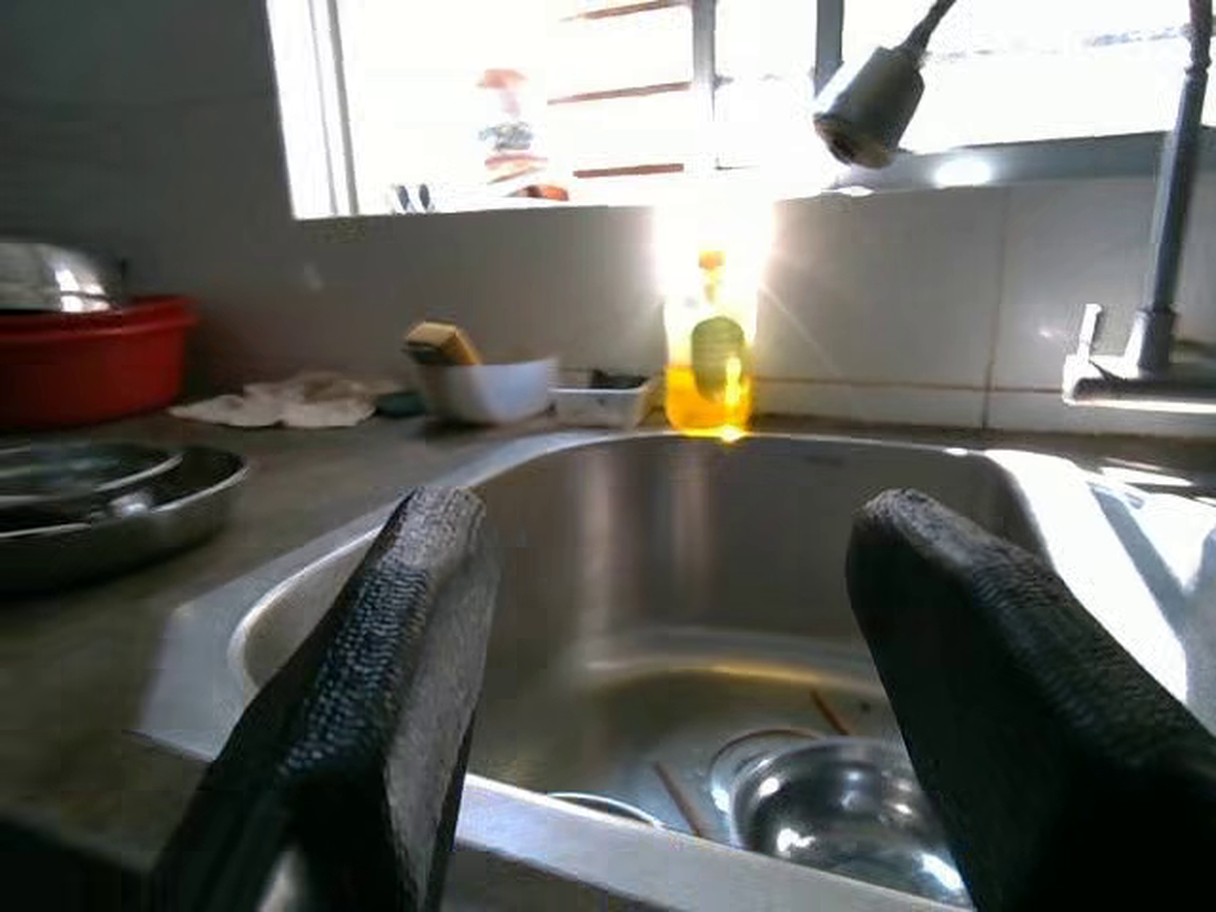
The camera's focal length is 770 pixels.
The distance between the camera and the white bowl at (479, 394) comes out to sixty-six centimetres.
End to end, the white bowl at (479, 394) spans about eleven centimetres.
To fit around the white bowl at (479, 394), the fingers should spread five centimetres.
